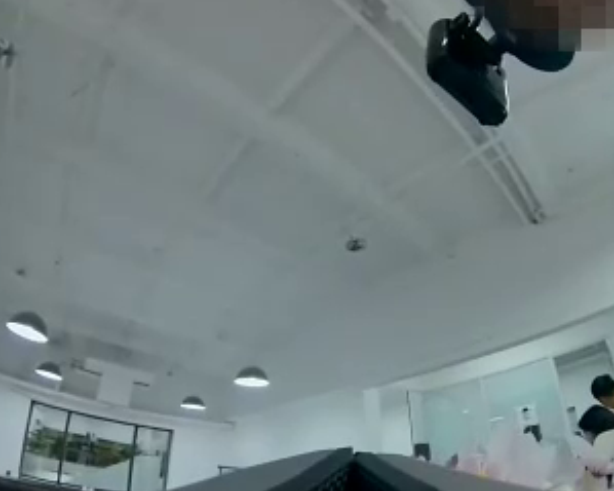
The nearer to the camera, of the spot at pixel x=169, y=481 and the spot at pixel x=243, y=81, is the spot at pixel x=243, y=81.
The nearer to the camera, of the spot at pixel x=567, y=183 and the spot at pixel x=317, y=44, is the spot at pixel x=317, y=44.
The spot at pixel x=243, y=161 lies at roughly 3.05 metres from the camera.
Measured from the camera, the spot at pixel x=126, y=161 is 3.05 metres away.
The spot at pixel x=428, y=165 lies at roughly 2.90 metres from the camera.
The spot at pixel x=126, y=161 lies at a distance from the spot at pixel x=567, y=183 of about 4.61 metres.
